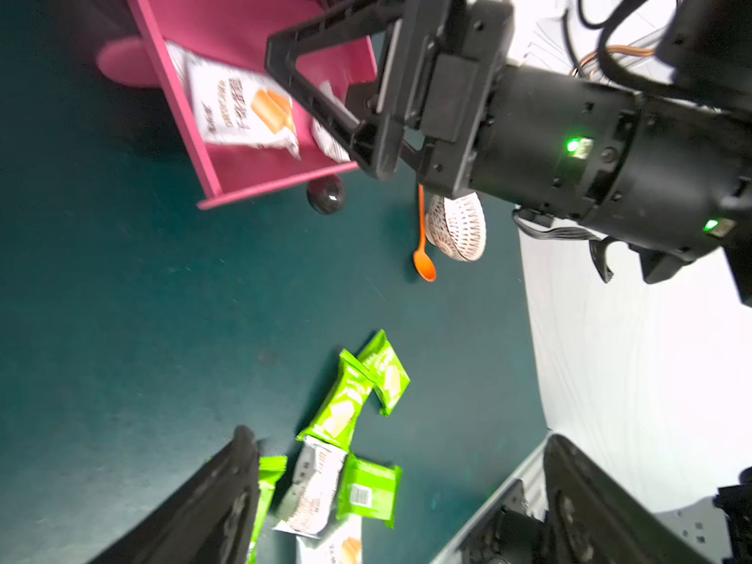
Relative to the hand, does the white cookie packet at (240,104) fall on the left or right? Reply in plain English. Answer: To center on the white cookie packet at (240,104), the arm must translate left.
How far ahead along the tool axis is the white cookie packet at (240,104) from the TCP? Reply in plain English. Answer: The gripper's remaining advance to be level with the white cookie packet at (240,104) is 16.7 centimeters.
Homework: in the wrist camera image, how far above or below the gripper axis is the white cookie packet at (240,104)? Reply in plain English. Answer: Aligning the fingers with the white cookie packet at (240,104), as seen in the wrist camera, takes a vertical move of 8.8 centimeters up.
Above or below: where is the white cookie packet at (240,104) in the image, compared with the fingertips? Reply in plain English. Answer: The white cookie packet at (240,104) appears above the fingertips in the image.
